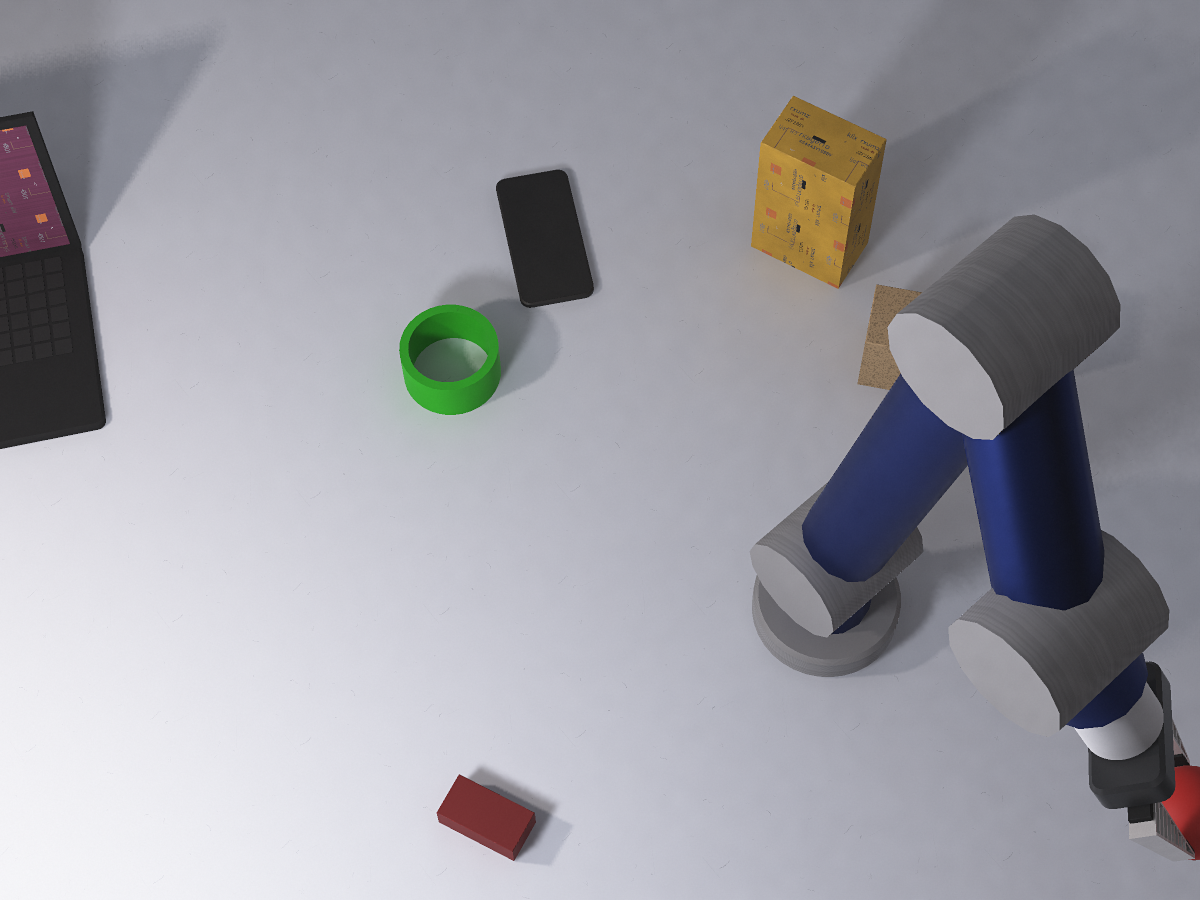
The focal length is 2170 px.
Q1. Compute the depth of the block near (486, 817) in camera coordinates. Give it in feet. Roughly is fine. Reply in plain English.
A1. 6 feet from the camera.

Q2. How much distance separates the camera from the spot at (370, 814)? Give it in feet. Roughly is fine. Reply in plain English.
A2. 6 feet.

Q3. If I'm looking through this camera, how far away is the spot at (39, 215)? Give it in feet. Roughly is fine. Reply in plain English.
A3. The camera is 7 feet from the spot at (39, 215).

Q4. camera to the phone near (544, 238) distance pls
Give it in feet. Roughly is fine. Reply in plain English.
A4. Close to 7 feet.

